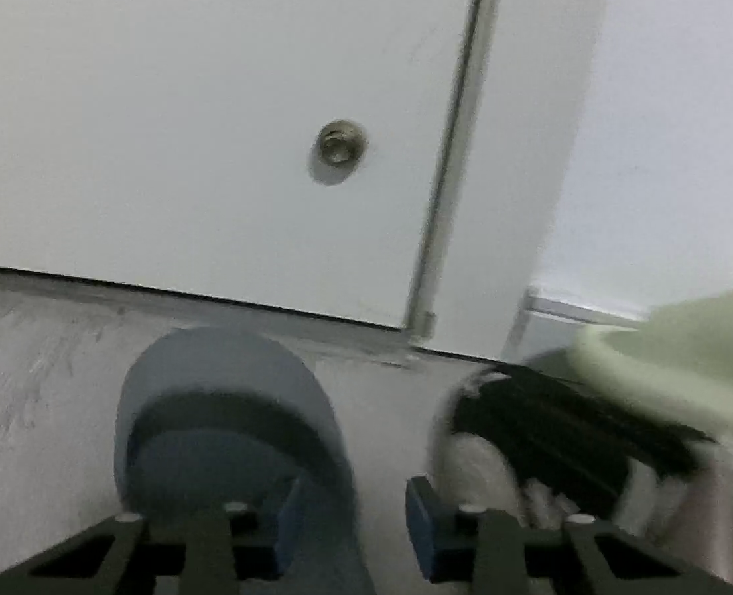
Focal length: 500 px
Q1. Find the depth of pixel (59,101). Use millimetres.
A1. 289 mm

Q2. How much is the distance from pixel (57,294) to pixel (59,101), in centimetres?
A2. 16.2 cm

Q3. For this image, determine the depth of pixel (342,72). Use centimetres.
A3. 27.6 cm

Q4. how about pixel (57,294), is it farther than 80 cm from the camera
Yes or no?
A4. no

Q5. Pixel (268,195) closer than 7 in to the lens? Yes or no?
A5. no

